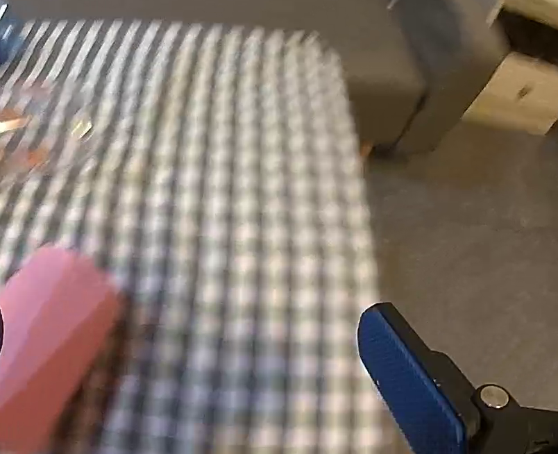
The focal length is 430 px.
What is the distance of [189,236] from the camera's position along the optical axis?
0.841 ft

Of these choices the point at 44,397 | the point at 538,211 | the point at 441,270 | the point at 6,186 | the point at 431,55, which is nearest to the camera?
the point at 44,397

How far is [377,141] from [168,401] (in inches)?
29.91

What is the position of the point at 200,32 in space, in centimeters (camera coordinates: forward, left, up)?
(35.8, 6.7, 17.8)

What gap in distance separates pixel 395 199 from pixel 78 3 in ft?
2.621

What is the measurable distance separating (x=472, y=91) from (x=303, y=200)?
58.0 centimetres

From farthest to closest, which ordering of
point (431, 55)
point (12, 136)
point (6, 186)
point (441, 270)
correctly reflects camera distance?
point (441, 270), point (431, 55), point (6, 186), point (12, 136)

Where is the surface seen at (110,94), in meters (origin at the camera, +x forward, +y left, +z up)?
(0.301, 0.129, 0.103)

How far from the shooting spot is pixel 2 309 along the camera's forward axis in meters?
0.159

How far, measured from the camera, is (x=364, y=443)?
212 millimetres

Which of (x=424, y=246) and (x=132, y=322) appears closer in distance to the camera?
(x=132, y=322)

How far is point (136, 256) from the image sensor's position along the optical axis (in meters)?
0.244

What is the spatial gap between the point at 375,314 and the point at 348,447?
14.3 cm

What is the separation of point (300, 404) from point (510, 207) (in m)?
1.007

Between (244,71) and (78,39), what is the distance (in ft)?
0.518

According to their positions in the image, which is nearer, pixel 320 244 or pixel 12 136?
pixel 12 136

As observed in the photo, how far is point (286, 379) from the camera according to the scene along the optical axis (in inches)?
8.82

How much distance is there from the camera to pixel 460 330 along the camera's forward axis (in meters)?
0.821

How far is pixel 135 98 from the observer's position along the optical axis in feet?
0.985

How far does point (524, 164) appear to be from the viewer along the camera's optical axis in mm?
1108

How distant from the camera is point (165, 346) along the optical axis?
0.714 ft

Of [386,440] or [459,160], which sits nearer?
[386,440]

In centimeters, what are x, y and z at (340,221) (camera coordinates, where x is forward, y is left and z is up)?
(28.2, -4.1, 0.3)
